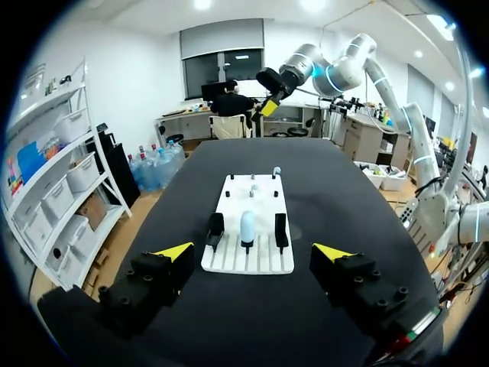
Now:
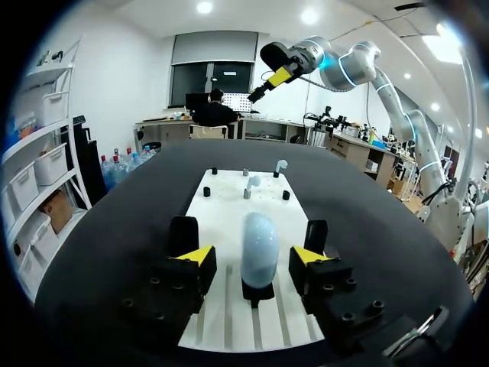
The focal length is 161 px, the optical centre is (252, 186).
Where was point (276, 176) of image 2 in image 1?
[273, 178]
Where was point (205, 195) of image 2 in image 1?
[227, 196]
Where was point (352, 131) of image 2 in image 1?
[368, 110]
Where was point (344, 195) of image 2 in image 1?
[324, 190]
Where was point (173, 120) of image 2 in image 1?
[191, 112]
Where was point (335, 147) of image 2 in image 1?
[349, 128]
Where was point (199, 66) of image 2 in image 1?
[210, 56]
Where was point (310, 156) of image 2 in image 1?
[311, 152]
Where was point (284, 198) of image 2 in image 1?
[275, 196]
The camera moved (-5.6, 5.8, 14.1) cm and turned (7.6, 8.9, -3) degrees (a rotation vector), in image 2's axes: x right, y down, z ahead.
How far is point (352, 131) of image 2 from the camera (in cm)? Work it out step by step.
Match in image 1: (368, 110)
Lens distortion: too large to triangulate
Depth ≈ 215.5 cm
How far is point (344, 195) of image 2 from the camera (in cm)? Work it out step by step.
Match in image 1: (324, 190)
Lens distortion: too large to triangulate
Depth ≈ 29.1 cm
